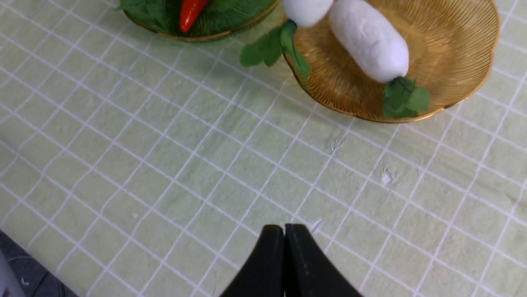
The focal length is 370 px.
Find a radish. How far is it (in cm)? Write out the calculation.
Location: (302, 12)
Opposite edges: (285, 13), (326, 13)
Size in the image = 326 - 285 = 41 px
Real size ≈ 4.9 cm
Distance = focal length · real size / size in the image = 370 · 4.9 / 41 = 44.2 cm
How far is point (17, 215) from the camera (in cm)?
45.0
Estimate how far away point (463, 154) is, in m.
0.422
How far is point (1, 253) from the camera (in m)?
0.459
